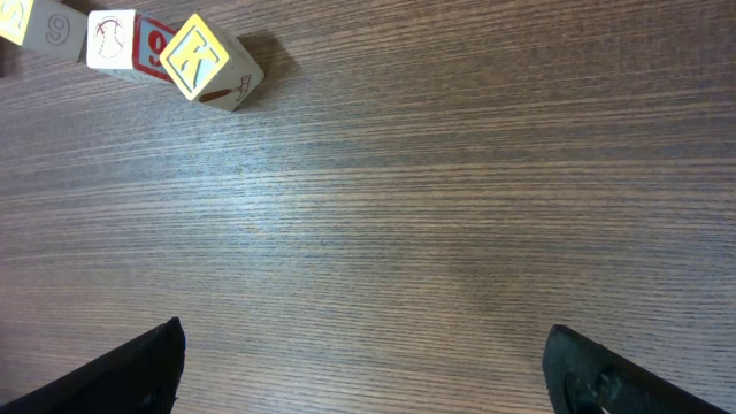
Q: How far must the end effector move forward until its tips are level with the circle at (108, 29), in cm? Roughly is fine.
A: 13 centimetres from the fingertips.
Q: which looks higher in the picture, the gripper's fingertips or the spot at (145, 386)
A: The gripper's fingertips are higher in the picture.
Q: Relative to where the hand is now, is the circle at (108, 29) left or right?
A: Pretty sure it's left.
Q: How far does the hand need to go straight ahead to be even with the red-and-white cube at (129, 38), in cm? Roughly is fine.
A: About 13 centimetres.
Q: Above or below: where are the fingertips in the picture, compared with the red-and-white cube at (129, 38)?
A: In the picture, the fingertips are below the red-and-white cube at (129, 38).
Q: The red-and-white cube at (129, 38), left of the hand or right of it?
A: I'd say left.
